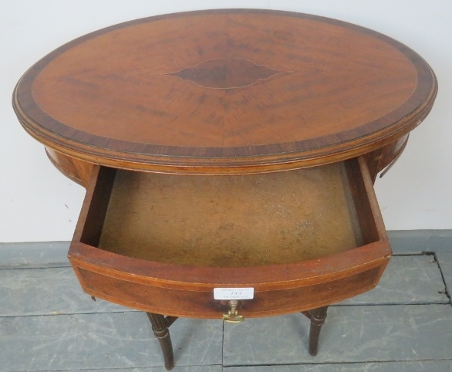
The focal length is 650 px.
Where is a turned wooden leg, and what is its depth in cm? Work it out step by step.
Position in the image: (315, 327)
Opposite edges: (312, 355), (319, 307)
Apparent span = √((319 - 312)² + (355 - 307)²) = 49 px
Actual span ≈ 7.9 cm
Distance = focal length · actual span / apparent span = 650 · 7.9 / 49 = 104.8 cm
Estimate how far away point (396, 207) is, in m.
1.341
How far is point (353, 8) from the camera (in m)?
1.075
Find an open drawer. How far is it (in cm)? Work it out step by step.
Position in the image: (231, 238)
Opposite edges: (71, 245), (386, 234)
Apparent span = √((386 - 71)² + (245 - 234)²) = 315 px
Actual span ≈ 41.2 cm
Distance = focal length · actual span / apparent span = 650 · 41.2 / 315 = 85.0 cm
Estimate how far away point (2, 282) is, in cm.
135.6
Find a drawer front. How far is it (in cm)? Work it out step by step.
Position in the image: (217, 306)
Opposite edges: (88, 292), (377, 281)
Apparent span = √((377 - 88)² + (292 - 281)²) = 289 px
Actual span ≈ 34.4 cm
Distance = focal length · actual span / apparent span = 650 · 34.4 / 289 = 77.4 cm
